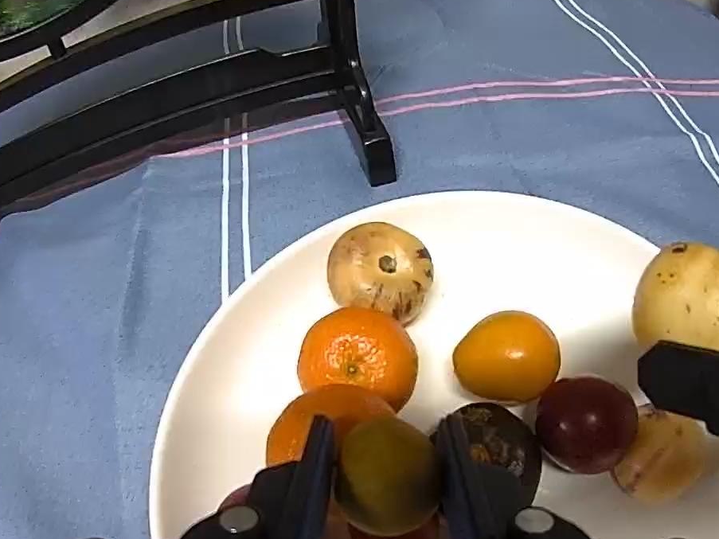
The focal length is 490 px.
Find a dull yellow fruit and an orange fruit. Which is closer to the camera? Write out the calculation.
Dull yellow fruit: at (700, 295), depth ≈ 10.0 cm
Orange fruit: at (350, 345), depth ≈ 17.1 cm
Comparison: 10.0 < 17.1
Closer: dull yellow fruit
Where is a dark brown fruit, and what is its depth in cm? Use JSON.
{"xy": [584, 424], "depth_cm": 15.6}
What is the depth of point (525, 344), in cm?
17.8
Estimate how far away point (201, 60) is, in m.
0.369
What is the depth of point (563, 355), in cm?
20.6
